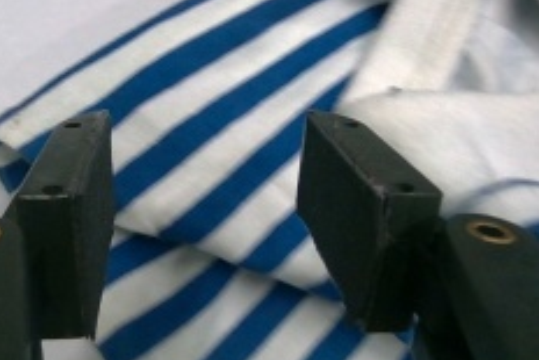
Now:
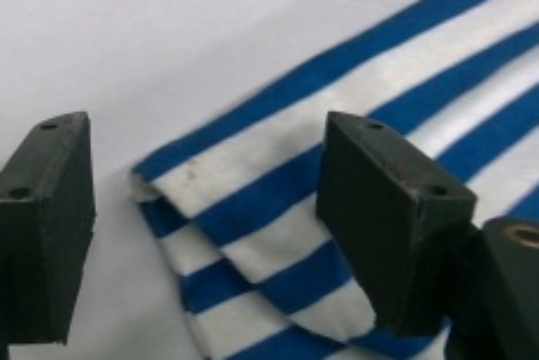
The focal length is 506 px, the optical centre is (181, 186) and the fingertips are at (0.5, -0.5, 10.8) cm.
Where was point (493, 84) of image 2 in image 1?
[271, 43]
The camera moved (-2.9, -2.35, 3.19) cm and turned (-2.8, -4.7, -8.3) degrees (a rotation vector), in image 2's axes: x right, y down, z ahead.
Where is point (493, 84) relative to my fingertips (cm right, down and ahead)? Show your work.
Match in image 1: (271, 43)
Lens distortion: small
Without the rotation = (271, 43) rotated by (2.8, 4.7, 8.3) degrees = (338, 31)
Parallax in x = 338 − 493 = -155 px
Pixels from centre = 338 − 181 = 157 px
Depth = (focal length × move right − pixels from centre × move ahead) ÷ parallax = (506 × (-2.9) − 157 × 3.19) ÷ (-155) = (-1467.4 − 500.83) ÷ (-155) = -1968.23 ÷ (-155) = 12.7 cm
Right of the camera = (x − centre x) × depth ÷ focal length = (493 − 181) × 12.7 ÷ 506 = 7.8 cm
Down from the camera = (y − centre y) × depth ÷ focal length = (84 − 186) × 12.7 ÷ 506 = -2.6 cm
From the fingertips = (right, down, depth) − fingertips = (7.8, -2.6, 12.7) − (0.5, -0.5, 10.8) = (7.3, -2.1, 1.9) cm
Is that point where the fingertips would close? no
